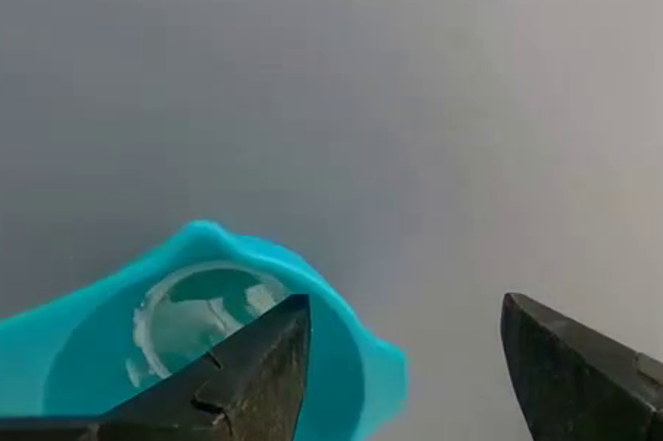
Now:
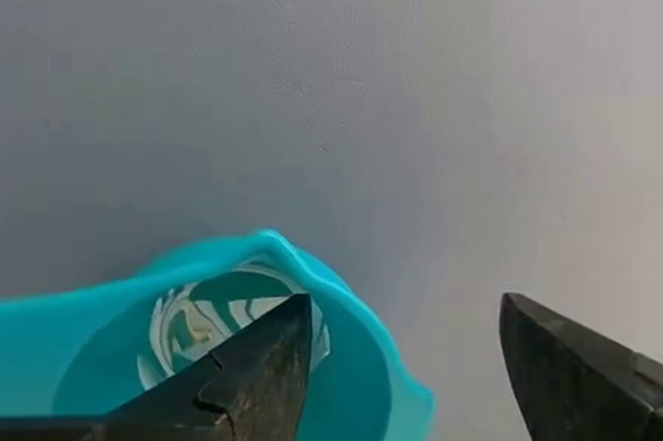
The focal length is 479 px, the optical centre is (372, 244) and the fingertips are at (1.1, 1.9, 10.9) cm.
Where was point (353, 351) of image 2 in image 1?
[323, 331]
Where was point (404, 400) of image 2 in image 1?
[376, 365]
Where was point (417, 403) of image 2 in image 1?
[389, 364]
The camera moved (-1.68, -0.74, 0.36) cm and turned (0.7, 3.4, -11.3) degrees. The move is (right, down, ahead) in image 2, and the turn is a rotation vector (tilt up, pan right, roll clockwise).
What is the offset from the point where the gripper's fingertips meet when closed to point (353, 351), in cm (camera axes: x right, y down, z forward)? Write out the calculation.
Same point in image 1: (323, 331)
Lens distortion: small
Corrected for the turn = (323, 331) rotated by (-0.7, -3.4, 11.3) degrees = (277, 324)
Disparity in x = 277 − 353 = -76 px
Pixels from centre = 277 − 372 = -95 px
Depth = (focal length × move right − pixels from centre × move ahead) / disparity = (479 × (-1.68) − (-95) × 0.36) / (-76) = (-804.72 − (-34.2)) / (-76) = -770.52 / (-76) = 10.1 cm
Right of the camera = (x − centre x) × depth / focal length = (353 − 372) × 10.1 / 479 = -0.4 cm
Down from the camera = (y − centre y) × depth / focal length = (351 − 244) × 10.1 / 479 = 2.3 cm
Offset = (right, down, depth) − fingertips = (-0.4, 2.3, 10.1) − (1.1, 1.9, 10.9) = (-1.5, 0.4, -0.8) cm
Between the fingers? yes
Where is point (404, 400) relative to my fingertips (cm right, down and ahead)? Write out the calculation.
Same point in image 1: (376, 365)
Lens distortion: small
Corrected for the turn = (376, 365) rotated by (-0.7, -3.4, 11.3) degrees = (323, 367)
Disparity in x = 323 − 404 = -81 px
Pixels from centre = 323 − 372 = -49 px
Depth = (focal length × move right − pixels from centre × move ahead) / disparity = (479 × (-1.68) − (-49) × 0.36) / (-81) = (-804.72 − (-17.64)) / (-81) = -787.08 / (-81) = 9.7 cm
Right of the camera = (x − centre x) × depth / focal length = (404 − 372) × 9.7 / 479 = 0.6 cm
Down from the camera = (y − centre y) × depth / focal length = (400 − 244) × 9.7 / 479 = 3.2 cm
Offset = (right, down, depth) − fingertips = (0.6, 3.2, 9.7) − (1.1, 1.9, 10.9) = (-0.5, 1.3, -1.2) cm
Between the fingers? yes
